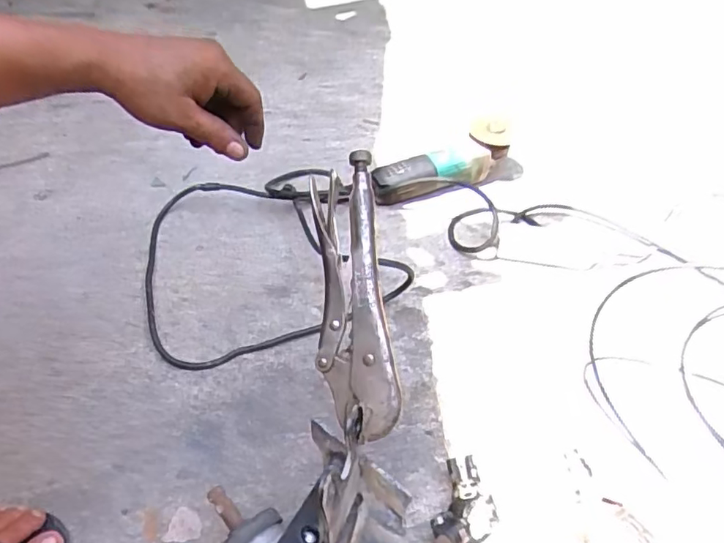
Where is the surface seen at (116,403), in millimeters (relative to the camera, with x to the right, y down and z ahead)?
(-279, 150, 622)

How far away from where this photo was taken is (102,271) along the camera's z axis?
0.77 m

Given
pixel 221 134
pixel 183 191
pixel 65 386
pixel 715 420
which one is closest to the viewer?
pixel 221 134

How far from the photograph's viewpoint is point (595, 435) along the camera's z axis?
0.66 metres

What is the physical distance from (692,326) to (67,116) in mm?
1110

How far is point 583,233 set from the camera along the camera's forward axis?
91.9cm

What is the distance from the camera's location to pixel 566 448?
632 millimetres

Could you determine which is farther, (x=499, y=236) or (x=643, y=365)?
(x=499, y=236)

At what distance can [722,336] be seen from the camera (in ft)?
2.69

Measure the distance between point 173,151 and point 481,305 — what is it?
1.909 feet

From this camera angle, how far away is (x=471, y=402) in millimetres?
676

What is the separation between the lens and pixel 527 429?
646 mm

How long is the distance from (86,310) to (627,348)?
70.9 cm

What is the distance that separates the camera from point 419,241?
0.90m

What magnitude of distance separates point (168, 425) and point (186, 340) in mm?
118

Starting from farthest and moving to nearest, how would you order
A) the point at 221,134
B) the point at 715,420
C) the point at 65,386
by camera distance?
the point at 715,420
the point at 65,386
the point at 221,134

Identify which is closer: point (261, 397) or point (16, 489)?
point (16, 489)

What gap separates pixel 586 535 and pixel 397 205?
0.55 meters

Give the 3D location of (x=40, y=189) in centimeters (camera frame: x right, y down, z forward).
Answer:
(-51.9, -13.2, 87.5)

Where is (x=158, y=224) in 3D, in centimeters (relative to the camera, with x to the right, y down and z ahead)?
(-30.8, -7.1, 83.3)

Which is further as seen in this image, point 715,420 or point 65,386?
point 715,420

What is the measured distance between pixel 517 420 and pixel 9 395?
1.901ft

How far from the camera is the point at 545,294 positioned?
33.30 inches
